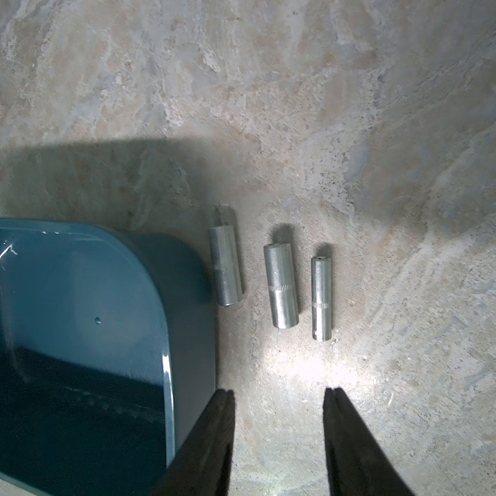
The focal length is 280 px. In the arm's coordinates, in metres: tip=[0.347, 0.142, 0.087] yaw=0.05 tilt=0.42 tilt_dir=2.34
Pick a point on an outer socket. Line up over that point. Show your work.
Outer socket: at (282, 290)
Spot straight below the gripper: (308, 316)
Offset right in the image ≈ -0.015 m
Offset up in the image ≈ 0.016 m
Image right, in the arm's axes = (cos(yaw), sin(yaw)) = (cos(0.05), sin(0.05)) = (0.999, 0.050)
Image up, in the arm's axes = (-sin(yaw), cos(yaw)) = (-0.050, 0.999)
Move = offset right × image right + offset up × image up = -0.015 × (0.999, 0.050) + 0.016 × (-0.050, 0.999) = (-0.016, 0.015) m
Goal = tip + move = (0.347, 0.142) + (-0.016, 0.015) = (0.331, 0.157) m
Distance to move = √((-0.016)² + 0.015²) = 0.022 m
Lined up before the move (within 0.02 m)? 0.022 ≥ 0.02, so no
